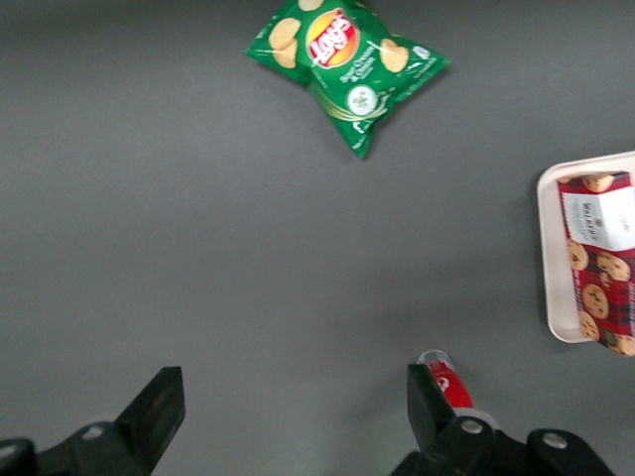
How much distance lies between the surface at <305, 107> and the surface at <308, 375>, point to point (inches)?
Around 16.3 inches.

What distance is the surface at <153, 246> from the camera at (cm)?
Around 59.8 centimeters.

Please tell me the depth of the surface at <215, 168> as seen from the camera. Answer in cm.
Around 56.9 centimeters.

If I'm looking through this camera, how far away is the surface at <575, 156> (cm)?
Around 53.2 centimeters.

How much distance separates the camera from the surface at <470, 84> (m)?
Around 0.524 meters.

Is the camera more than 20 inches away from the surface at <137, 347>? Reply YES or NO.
YES.

